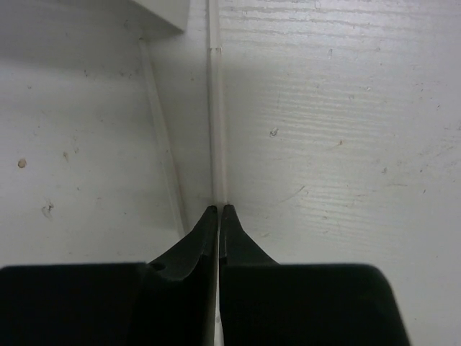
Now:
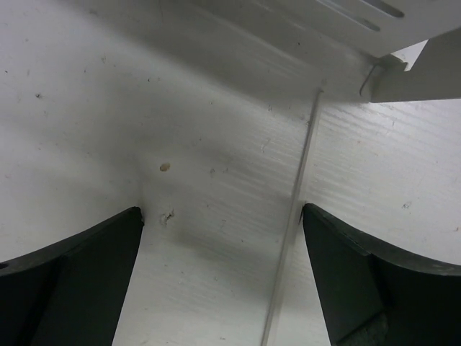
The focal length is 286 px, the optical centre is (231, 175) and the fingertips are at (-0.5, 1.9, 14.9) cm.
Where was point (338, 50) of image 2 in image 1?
out of view
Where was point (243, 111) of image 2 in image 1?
[62, 86]
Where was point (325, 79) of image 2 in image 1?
[126, 21]
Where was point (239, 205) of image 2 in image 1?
[105, 178]
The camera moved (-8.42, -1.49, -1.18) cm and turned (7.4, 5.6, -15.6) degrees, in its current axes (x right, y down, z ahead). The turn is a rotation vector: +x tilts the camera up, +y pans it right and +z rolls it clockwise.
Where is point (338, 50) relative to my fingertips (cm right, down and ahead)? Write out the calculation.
Same point in image 1: out of view, so can't triangulate
Estimated depth ≈ 13.1 cm
Right of the camera = (x - centre x) * depth / focal length = (338 - 231) * 13.1 / 286 = 4.9 cm
Down from the camera = (y - centre y) * depth / focal length = (50 - 175) * 13.1 / 286 = -5.7 cm
Offset = (right, down, depth) - fingertips = (4.9, -5.7, 13.1) - (-0.5, 1.9, 14.9) = (5.4, -7.6, -1.8) cm
If I closed now, would that point be between the fingertips? no
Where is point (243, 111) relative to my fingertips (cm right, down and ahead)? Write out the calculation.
Same point in image 1: (62, 86)
Lens distortion: small
With the camera's turn undone = (62, 86) rotated by (-7.4, -5.6, 15.6) degrees = (57, 75)
Shift in x = 57 - 243 = -186 px
Pixels from centre = 57 - 231 = -174 px
Depth = (focal length * move right - pixels from centre * move ahead) / shift = (286 * (-8.42) - (-174) * (-1.18)) / (-186) = (-2408.12 - 205.32) / (-186) = -2613.44 / (-186) = 14.1 cm
Right of the camera = (x - centre x) * depth / focal length = (243 - 231) * 14.1 / 286 = 0.6 cm
Down from the camera = (y - centre y) * depth / focal length = (111 - 175) * 14.1 / 286 = -3.2 cm
Offset = (right, down, depth) - fingertips = (0.6, -3.2, 14.1) - (-0.5, 1.9, 14.9) = (1.1, -5.1, -0.8) cm
If I closed now, would that point be between the fingertips? no
